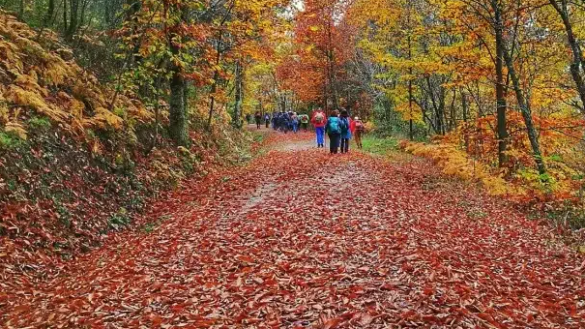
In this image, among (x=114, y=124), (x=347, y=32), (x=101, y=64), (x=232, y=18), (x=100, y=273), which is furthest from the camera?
(x=347, y=32)

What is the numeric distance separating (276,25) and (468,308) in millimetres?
11898

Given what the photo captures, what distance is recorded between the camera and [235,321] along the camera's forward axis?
462 centimetres

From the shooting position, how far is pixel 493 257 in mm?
6378

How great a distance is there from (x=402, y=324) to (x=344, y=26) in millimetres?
28134

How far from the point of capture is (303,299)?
4.95m

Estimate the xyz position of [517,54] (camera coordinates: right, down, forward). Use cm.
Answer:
(634, -308, 1160)

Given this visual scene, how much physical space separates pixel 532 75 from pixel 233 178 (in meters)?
9.05

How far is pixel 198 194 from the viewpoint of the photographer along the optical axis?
36.2 feet

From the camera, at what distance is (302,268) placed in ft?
19.1

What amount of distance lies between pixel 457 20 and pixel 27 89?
34.4ft

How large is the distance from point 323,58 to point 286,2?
57.8 ft

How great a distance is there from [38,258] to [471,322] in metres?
5.77

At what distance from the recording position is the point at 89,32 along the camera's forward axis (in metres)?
13.2

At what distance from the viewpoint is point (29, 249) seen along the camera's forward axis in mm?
6859

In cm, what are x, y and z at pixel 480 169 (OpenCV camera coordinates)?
(558, 17, 1255)

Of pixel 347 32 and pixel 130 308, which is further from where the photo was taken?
pixel 347 32

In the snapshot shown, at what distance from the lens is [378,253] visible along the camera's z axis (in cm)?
620

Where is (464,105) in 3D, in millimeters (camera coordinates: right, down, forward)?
(7674, -2593, 18799)

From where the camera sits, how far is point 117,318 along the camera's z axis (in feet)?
16.4

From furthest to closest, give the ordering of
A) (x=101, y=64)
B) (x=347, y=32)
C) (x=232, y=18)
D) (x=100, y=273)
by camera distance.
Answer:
(x=347, y=32)
(x=232, y=18)
(x=101, y=64)
(x=100, y=273)

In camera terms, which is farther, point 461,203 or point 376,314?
point 461,203

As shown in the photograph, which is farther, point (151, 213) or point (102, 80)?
point (102, 80)
